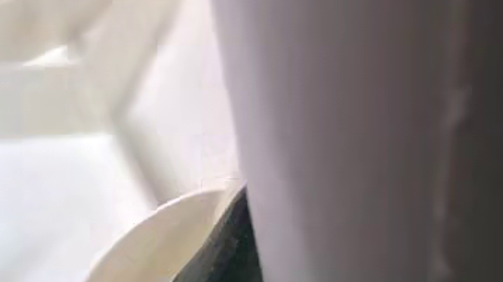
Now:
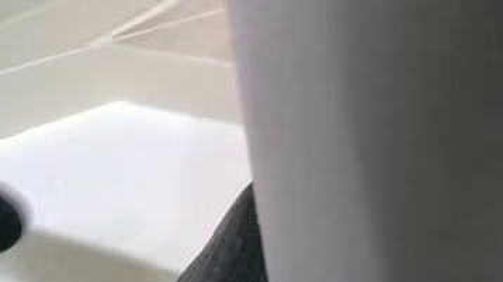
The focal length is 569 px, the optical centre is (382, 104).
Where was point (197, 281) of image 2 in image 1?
on the gripper
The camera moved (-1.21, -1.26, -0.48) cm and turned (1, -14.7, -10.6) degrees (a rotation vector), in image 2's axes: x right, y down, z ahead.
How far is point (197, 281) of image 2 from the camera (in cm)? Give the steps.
Same point in image 1: it moves with the camera, so can't triangulate
Depth ≈ 6.5 cm
